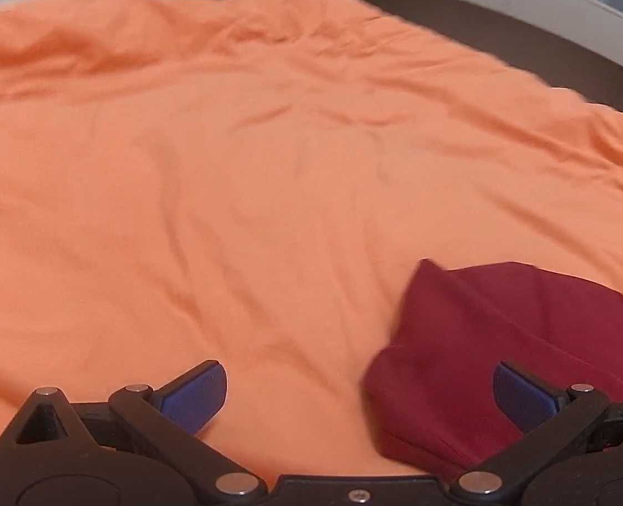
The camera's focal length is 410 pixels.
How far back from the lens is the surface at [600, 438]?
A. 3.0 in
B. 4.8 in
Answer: A. 3.0 in
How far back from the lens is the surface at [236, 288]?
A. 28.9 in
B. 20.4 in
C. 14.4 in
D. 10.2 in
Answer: D. 10.2 in
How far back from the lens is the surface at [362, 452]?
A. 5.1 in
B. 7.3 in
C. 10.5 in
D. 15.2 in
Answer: B. 7.3 in
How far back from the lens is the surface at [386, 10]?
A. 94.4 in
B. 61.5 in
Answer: B. 61.5 in
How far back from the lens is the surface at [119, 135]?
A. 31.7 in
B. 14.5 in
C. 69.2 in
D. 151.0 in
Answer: B. 14.5 in
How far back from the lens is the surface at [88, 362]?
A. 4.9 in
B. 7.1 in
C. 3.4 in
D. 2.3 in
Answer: B. 7.1 in
